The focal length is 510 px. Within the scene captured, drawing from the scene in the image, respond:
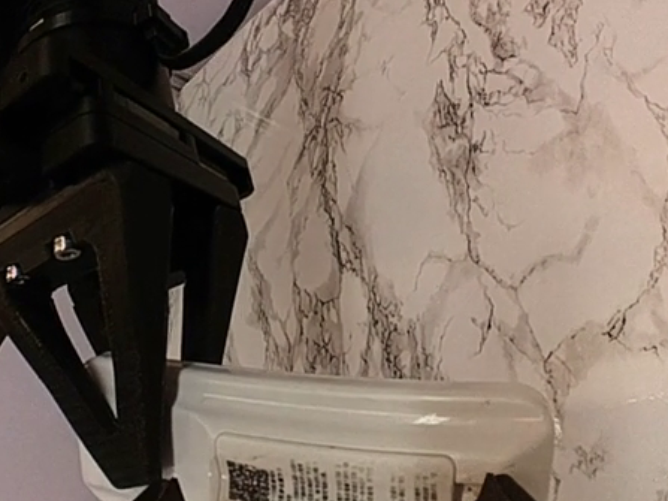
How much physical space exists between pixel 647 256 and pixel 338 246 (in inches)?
8.46

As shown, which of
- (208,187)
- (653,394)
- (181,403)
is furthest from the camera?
(653,394)

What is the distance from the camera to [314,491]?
107 mm

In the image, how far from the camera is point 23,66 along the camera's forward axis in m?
0.097

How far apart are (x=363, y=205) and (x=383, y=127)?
0.060 metres

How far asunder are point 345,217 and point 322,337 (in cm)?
8.7

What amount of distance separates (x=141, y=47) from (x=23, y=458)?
0.591m

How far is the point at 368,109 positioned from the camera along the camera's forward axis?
1.241 ft

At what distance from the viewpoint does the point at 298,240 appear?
39.9 cm

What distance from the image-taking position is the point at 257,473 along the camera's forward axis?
0.363ft

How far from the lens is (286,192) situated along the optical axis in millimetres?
434

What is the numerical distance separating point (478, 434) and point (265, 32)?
1.924ft

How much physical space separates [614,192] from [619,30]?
96mm

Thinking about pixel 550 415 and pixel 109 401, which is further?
pixel 109 401

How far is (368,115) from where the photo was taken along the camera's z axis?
1.233ft

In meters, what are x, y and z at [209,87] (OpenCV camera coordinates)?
(-0.173, -0.227, 0.666)

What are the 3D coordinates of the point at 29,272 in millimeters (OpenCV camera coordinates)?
(-80, 6, 117)

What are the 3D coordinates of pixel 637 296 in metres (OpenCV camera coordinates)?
(0.134, 0.021, 0.195)

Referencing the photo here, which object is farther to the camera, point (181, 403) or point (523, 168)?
point (523, 168)

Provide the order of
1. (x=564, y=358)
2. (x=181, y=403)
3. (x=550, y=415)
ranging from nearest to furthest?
(x=550, y=415) < (x=181, y=403) < (x=564, y=358)

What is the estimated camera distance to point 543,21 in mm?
272

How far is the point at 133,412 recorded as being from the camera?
0.369 ft

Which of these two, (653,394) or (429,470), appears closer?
(429,470)
